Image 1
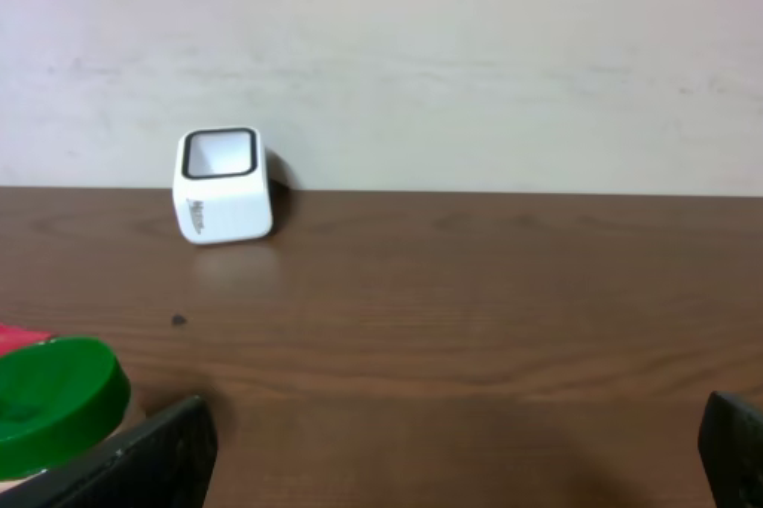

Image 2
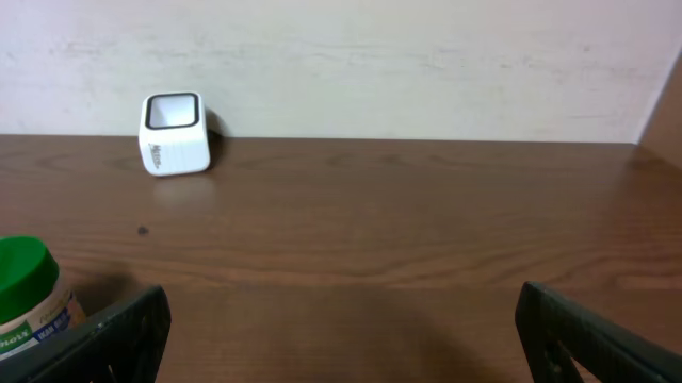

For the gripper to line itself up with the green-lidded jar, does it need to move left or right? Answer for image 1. left
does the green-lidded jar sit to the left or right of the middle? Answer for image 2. left
